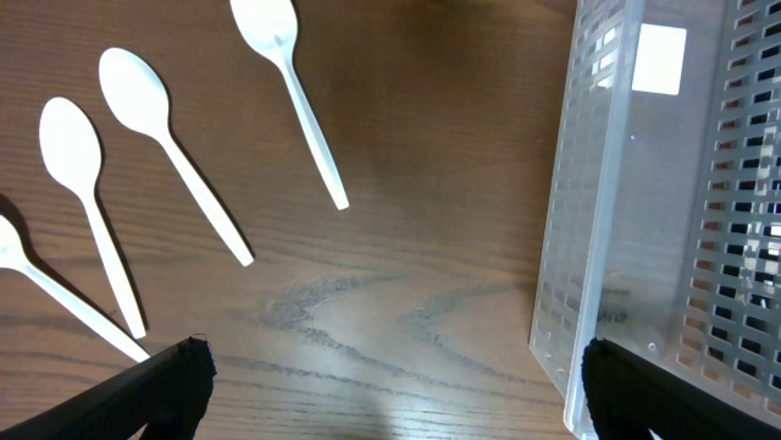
To aim the arm at the white spoon at pixel (66, 132), jog it 217 mm to the left and 10 mm up.
Along the tool axis, the white spoon at pixel (66, 132) sits beyond the tool tip by 189 mm.
